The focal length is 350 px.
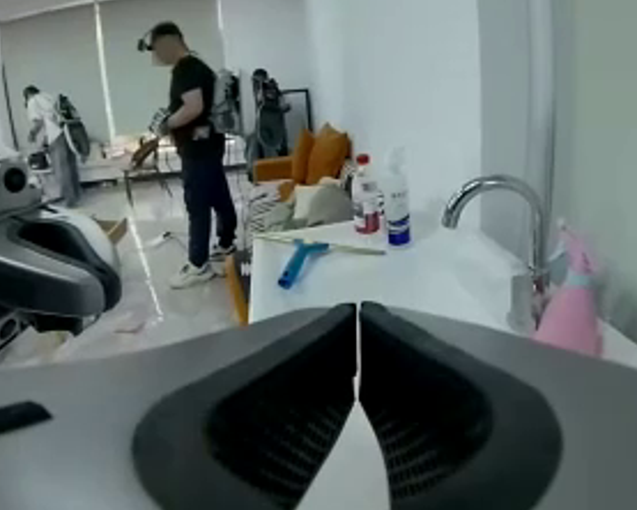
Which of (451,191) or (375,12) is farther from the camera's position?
(375,12)

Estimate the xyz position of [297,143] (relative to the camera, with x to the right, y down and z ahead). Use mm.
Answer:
(-152, -745, 2287)

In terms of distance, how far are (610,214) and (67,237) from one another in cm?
80.6

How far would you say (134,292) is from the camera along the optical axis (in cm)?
221.4

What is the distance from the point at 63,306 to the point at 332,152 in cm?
196.1

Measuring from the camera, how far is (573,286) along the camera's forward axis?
383mm

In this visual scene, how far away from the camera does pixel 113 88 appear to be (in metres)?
3.76

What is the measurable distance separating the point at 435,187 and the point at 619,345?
0.64 m

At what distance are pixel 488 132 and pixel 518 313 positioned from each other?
39.3 cm

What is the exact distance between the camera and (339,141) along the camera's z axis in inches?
79.08

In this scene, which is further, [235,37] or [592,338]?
[235,37]

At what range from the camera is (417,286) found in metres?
0.71

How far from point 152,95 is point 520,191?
14.840ft

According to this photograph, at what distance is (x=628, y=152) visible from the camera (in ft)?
1.51

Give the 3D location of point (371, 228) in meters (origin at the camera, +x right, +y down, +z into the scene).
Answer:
(0.129, -0.062, 0.859)

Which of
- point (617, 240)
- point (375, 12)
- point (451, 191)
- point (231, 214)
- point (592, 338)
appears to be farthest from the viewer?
point (231, 214)

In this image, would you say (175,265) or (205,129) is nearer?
(205,129)

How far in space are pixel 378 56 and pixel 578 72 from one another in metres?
0.87

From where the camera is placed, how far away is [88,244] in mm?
219

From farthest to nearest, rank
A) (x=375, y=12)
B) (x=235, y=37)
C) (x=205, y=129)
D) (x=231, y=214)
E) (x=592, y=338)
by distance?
(x=235, y=37) > (x=231, y=214) > (x=205, y=129) > (x=375, y=12) > (x=592, y=338)

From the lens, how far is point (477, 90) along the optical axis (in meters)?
0.60

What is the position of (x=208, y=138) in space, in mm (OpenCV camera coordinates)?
(-699, -683, 2042)

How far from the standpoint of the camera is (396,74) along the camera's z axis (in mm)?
1043
